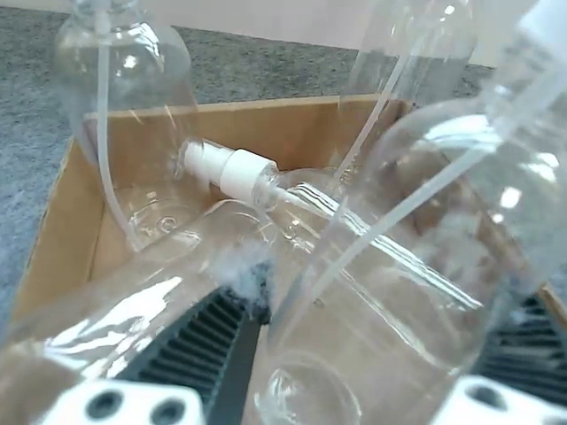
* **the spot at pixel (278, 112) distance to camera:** 18 centimeters
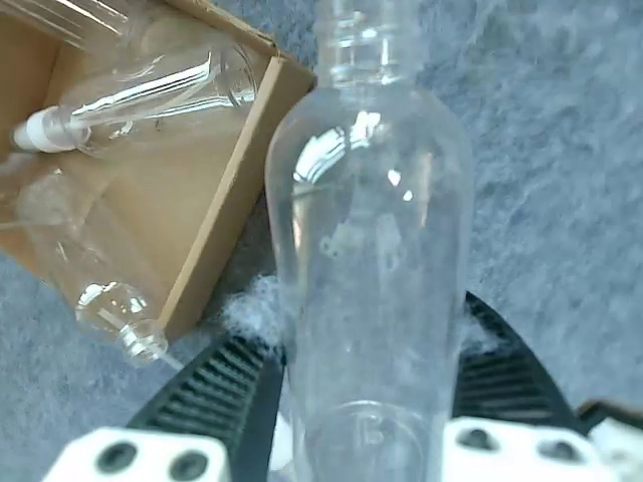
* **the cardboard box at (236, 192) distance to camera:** 20 centimeters
